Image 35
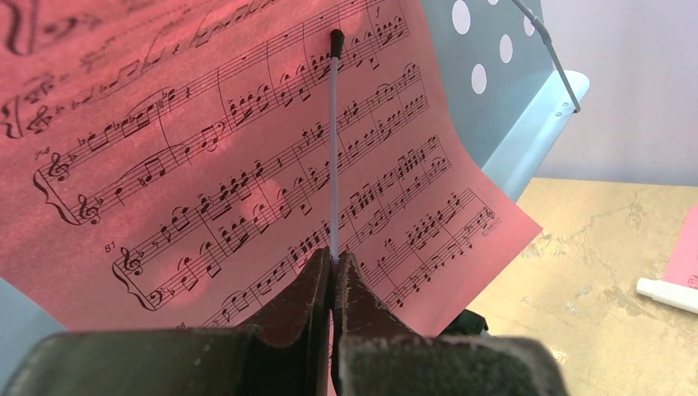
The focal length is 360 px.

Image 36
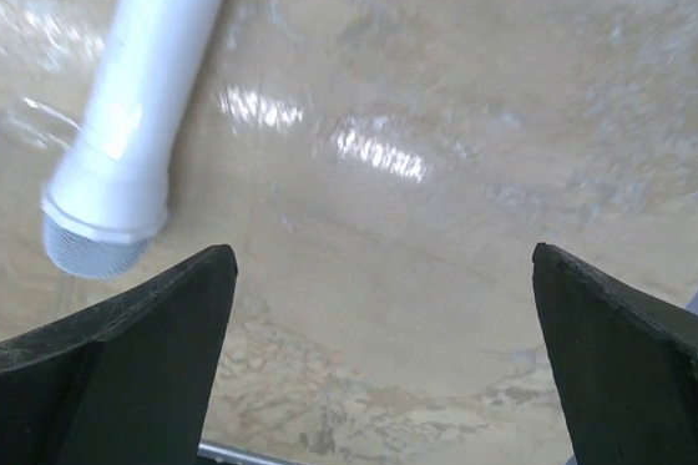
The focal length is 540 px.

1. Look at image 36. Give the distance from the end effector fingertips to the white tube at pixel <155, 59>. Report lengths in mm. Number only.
122
